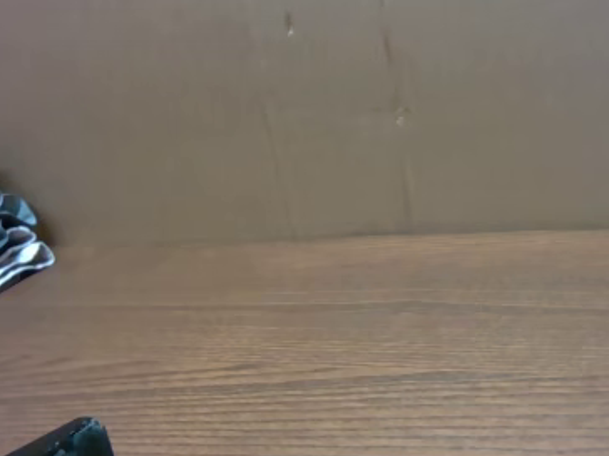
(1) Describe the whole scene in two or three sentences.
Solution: A mostly bare brown surface with wood grain meets a plain grey-brown upright panel marked with a few scuffs. Some dark, folded fabric with pale edges pokes in at the left. A dark object, possibly a gripper tip, shows at the bottom left corner.
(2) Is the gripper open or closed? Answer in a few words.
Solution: Can't tell from this view
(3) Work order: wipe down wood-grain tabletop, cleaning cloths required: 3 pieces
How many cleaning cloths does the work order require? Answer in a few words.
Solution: 3 pieces
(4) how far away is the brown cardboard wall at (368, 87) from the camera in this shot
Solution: ~0.583 metres
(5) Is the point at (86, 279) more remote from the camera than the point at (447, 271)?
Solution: yes
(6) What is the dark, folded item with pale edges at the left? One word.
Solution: Cloth
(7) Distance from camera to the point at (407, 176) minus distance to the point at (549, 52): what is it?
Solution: ~0.098 metres
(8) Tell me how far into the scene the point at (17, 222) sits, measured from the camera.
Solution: ~0.737 metres
